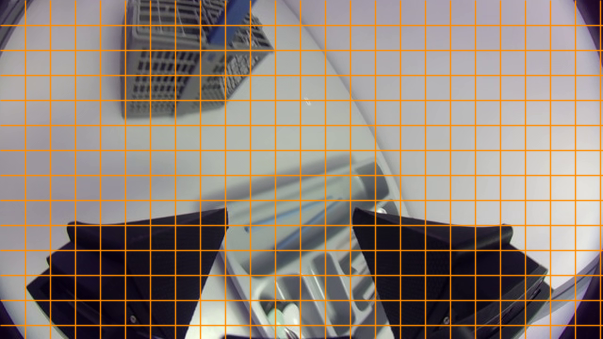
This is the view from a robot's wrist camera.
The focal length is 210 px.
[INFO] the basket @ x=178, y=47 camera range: 5.6in
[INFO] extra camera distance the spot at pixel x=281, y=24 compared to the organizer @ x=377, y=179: 5.9in
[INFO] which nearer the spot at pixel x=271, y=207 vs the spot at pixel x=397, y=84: the spot at pixel x=271, y=207
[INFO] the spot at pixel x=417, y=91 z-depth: 20.7in
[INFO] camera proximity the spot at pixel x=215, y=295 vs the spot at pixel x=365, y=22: the spot at pixel x=215, y=295
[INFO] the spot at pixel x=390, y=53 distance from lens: 21.6in
